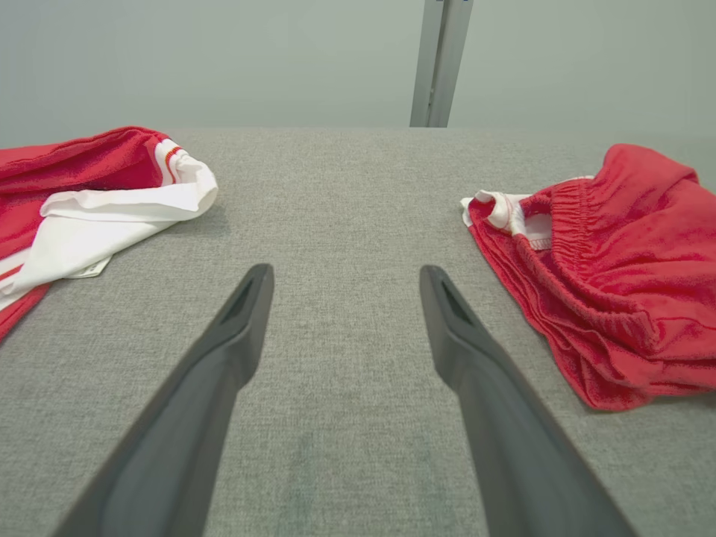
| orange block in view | No |
| garment (x, y) | (x=648, y=277) |
